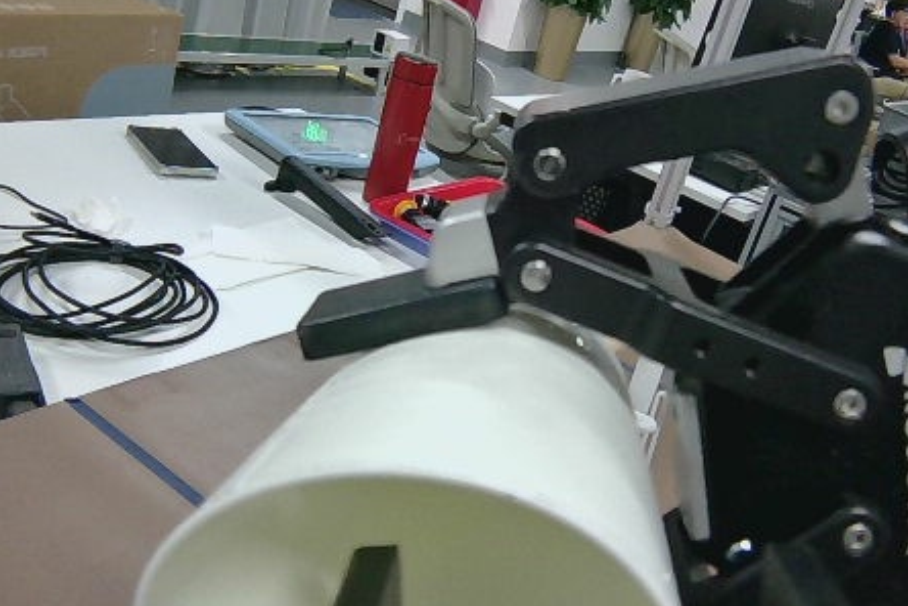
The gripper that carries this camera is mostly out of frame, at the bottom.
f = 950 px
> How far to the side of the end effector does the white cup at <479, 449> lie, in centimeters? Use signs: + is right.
-1.8
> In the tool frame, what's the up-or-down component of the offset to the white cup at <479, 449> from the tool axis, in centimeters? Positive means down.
-3.4
